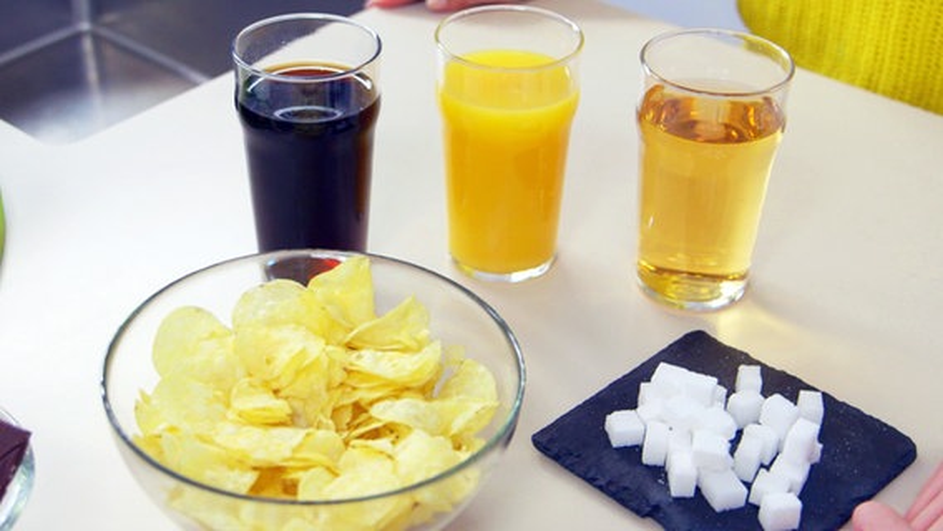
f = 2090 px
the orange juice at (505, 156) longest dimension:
4.1 inches
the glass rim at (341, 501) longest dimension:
6.7 inches
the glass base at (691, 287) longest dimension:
1.9 inches
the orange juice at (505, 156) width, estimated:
2.2 inches
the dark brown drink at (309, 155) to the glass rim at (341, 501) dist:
8.5 inches
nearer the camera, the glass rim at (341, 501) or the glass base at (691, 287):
the glass rim
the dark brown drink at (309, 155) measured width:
2.2 inches
